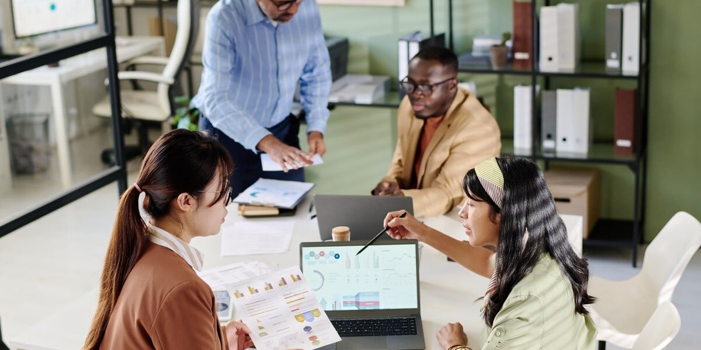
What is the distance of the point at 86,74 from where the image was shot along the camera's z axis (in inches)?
226

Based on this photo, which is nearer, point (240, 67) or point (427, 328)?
point (427, 328)

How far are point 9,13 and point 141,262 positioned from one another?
421 cm

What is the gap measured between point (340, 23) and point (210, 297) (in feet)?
10.2

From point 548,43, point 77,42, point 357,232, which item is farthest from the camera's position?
point 548,43

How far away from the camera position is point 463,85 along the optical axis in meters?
4.10

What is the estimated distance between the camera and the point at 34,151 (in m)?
5.53

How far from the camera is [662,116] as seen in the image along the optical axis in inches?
159

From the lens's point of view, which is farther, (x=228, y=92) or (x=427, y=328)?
(x=228, y=92)

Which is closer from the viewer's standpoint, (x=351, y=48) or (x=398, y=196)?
(x=398, y=196)

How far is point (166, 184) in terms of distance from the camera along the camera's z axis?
1572 millimetres

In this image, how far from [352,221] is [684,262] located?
3.33 feet

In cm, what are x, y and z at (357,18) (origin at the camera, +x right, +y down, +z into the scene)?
(4, -86, 445)

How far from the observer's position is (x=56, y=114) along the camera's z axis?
545 centimetres

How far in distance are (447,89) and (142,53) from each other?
3.17 meters

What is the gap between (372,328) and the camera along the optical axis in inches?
81.7

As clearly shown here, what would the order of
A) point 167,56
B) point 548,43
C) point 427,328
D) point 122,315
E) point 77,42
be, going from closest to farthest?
point 122,315 < point 427,328 < point 77,42 < point 548,43 < point 167,56

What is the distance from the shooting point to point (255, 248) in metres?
2.61

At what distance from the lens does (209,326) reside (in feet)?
5.06

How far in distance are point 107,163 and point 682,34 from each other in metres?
3.86

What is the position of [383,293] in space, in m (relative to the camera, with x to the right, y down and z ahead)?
(0.09, 0.31, 2.12)

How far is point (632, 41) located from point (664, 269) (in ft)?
4.94

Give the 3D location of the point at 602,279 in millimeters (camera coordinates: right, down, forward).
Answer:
(898, 372, 2875)
